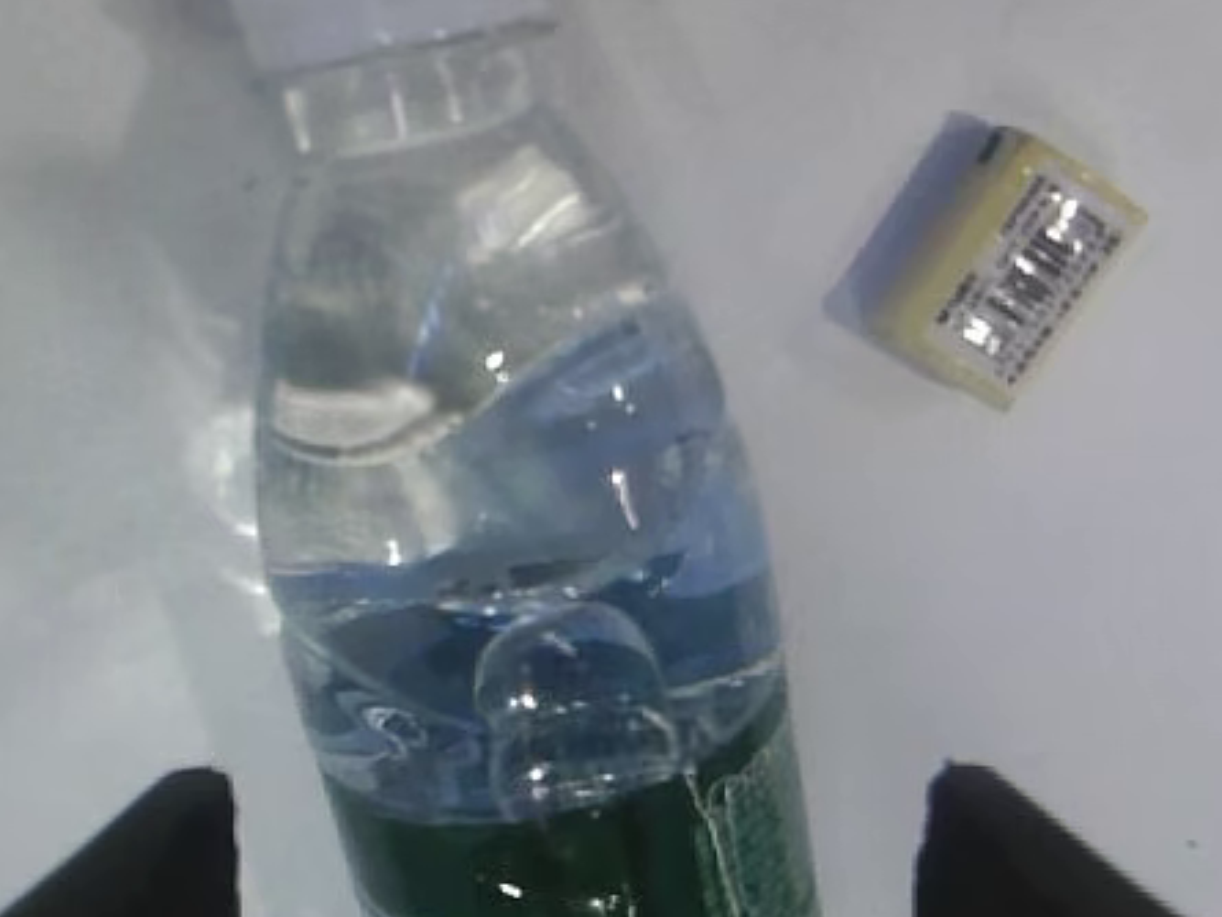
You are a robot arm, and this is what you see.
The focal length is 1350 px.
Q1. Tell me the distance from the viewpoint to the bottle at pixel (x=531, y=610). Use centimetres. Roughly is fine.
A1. about 14 centimetres

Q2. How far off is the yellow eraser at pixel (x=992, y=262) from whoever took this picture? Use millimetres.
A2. about 177 millimetres

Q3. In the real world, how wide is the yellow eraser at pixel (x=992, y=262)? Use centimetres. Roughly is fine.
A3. about 3 centimetres

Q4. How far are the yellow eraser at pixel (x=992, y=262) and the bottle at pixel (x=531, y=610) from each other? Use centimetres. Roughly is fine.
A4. about 8 centimetres

